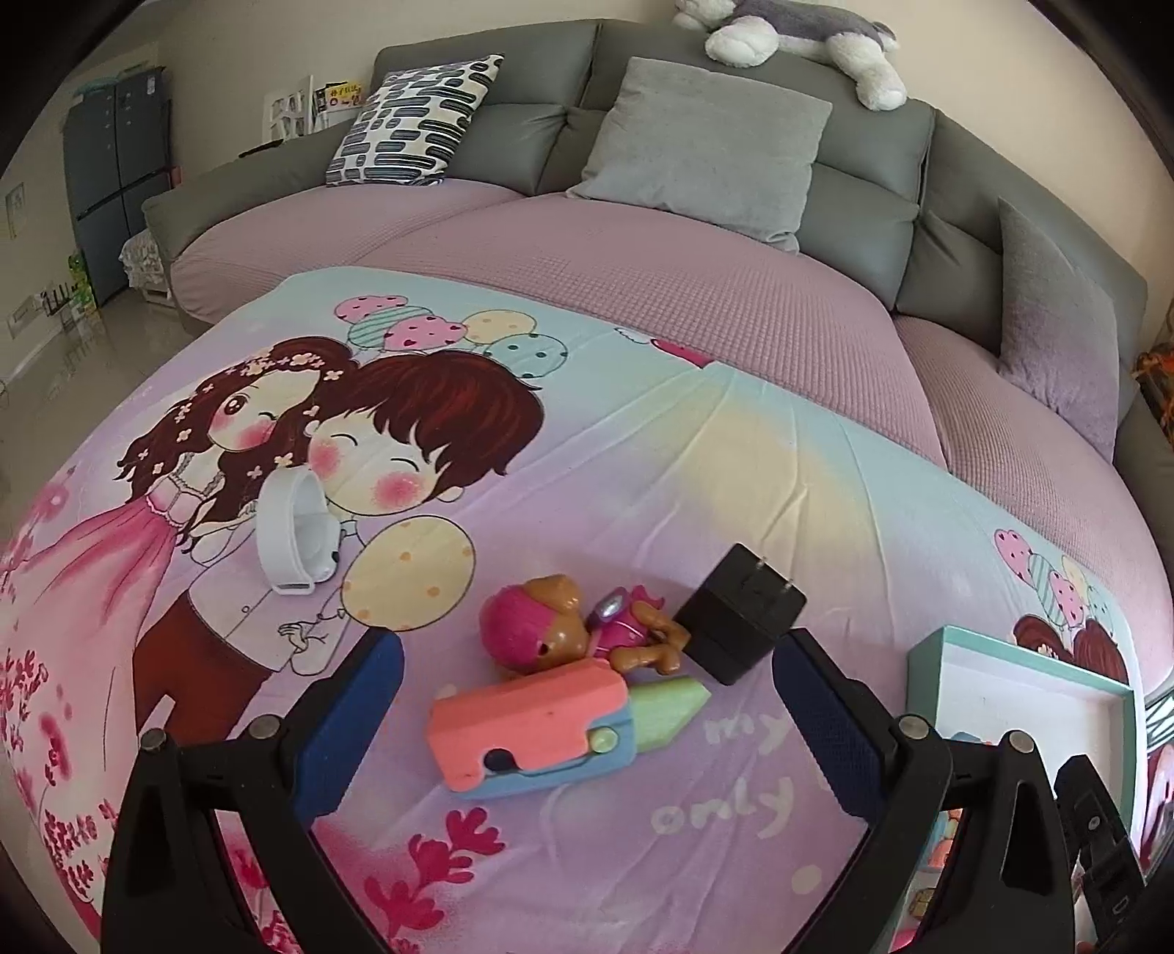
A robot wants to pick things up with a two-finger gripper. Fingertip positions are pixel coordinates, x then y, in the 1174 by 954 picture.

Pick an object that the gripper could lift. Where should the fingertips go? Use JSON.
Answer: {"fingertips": [[278, 610], [328, 473]]}

